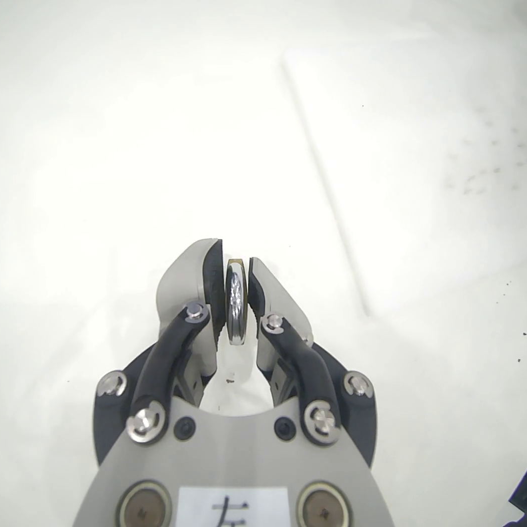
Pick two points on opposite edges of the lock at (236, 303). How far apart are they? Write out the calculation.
Real size ≈ 4.2 cm
Edges: (235, 259), (237, 344)
Size in the image = √((237 − 235)² + (344 − 259)²) = 85 px
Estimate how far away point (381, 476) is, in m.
0.158
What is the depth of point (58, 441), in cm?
14.5
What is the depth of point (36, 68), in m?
0.157
